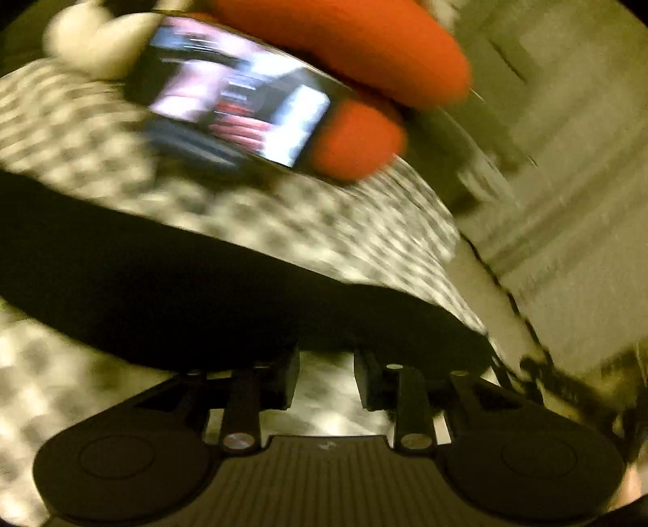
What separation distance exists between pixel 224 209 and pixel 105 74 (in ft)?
0.79

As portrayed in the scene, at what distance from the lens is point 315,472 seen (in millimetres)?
52

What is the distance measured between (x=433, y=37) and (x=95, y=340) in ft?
1.26

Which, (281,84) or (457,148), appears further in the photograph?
(457,148)

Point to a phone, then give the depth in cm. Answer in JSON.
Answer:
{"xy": [238, 109], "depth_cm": 18.0}

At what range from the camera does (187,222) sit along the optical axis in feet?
0.69

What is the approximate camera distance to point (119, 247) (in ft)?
0.53

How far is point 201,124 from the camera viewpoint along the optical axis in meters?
0.18

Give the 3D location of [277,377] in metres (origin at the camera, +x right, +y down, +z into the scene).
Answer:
(-0.017, 0.033, 0.101)

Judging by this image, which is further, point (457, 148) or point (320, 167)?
point (457, 148)

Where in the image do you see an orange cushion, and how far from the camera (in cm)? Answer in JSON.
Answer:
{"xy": [365, 52], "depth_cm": 22.1}

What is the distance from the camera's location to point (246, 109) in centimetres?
18.2

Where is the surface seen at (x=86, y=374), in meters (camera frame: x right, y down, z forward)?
(-0.130, 0.050, 0.120)

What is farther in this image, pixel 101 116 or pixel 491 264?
pixel 491 264

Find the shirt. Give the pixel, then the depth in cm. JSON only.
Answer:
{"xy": [203, 292], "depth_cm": 17.7}

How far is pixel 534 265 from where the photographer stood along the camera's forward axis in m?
1.56

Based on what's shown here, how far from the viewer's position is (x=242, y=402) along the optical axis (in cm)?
7.9

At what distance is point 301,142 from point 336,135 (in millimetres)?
109

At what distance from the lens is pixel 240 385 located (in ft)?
0.29

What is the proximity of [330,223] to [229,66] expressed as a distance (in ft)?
0.58
